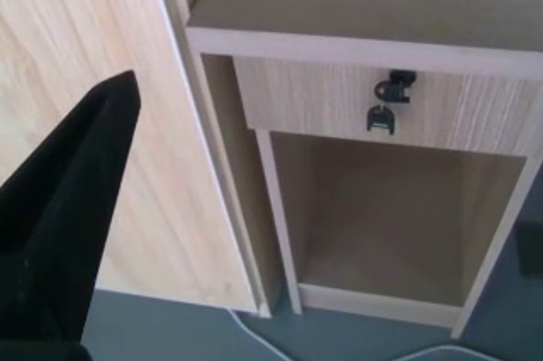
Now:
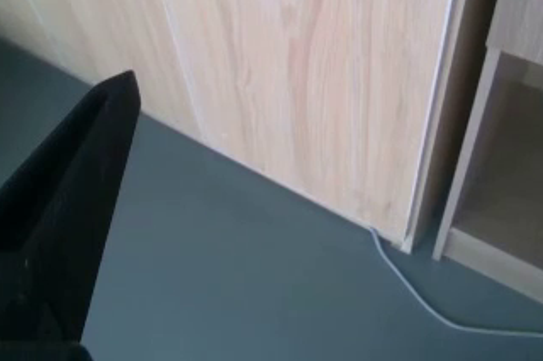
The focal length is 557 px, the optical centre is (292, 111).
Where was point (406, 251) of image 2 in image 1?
[266, 316]
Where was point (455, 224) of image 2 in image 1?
[301, 280]
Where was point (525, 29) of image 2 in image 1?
[278, 108]
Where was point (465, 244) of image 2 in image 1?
[319, 294]
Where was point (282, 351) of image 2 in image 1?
out of view
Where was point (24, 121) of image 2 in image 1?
out of view
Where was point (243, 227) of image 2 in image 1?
hidden
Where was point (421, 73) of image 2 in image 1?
[198, 167]
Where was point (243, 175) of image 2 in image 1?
hidden
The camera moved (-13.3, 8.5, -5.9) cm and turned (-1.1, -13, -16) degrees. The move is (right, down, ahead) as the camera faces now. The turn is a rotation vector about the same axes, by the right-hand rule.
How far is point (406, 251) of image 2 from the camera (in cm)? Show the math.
Match in image 1: (266, 316)
Lens distortion: small
Without the rotation = (266, 316) rotated by (1.1, 13, 16) degrees = (337, 307)
Shift in x = 337 - 406 = -69 px
Pixels from centre = 337 - 292 = 45 px
Depth = (focal length * move right - pixels from centre * move ahead) / shift = (557 * (-13.3) - 45 * (-5.9)) / (-69) = (-7408.1 - (-265.5)) / (-69) = -7142.6 / (-69) = 103.5 cm
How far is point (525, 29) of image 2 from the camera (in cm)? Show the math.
Match in image 1: (278, 108)
Lens distortion: small
Without the rotation = (278, 108) rotated by (1.1, 13, 16) degrees = (407, 111)
Shift in x = 407 - 525 = -118 px
Pixels from centre = 407 - 292 = 115 px
Depth = (focal length * move right - pixels from centre * move ahead) / shift = (557 * (-13.3) - 115 * (-5.9)) / (-118) = (-7408.1 - (-678.5)) / (-118) = -6729.6 / (-118) = 57.0 cm
